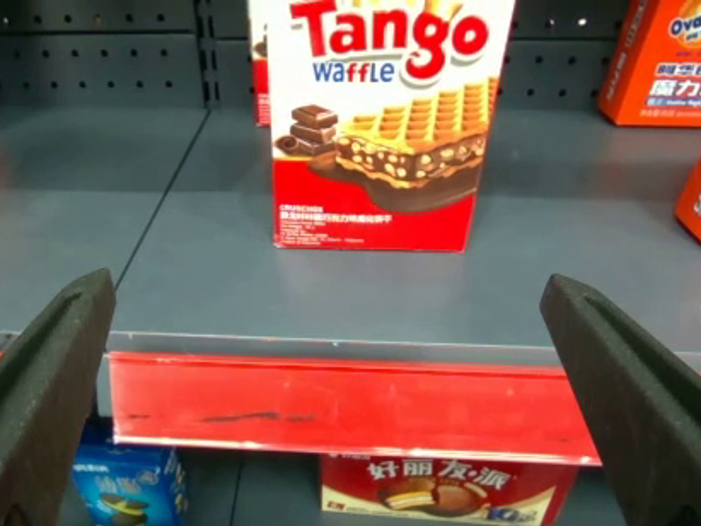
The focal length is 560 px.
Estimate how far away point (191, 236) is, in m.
0.300
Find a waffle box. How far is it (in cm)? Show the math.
Location: (384, 65)
Edges: (272, 125), (490, 125)
Size in the image = 490 - 272 = 218 px
Physical size ~ 9.6 cm
Depth = focal length * physical size / size in the image = 560 * 9.6 / 218 = 24.7 cm
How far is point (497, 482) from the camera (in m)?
0.565
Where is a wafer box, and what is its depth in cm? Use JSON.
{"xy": [688, 36], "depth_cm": 37.2}
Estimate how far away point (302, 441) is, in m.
0.234
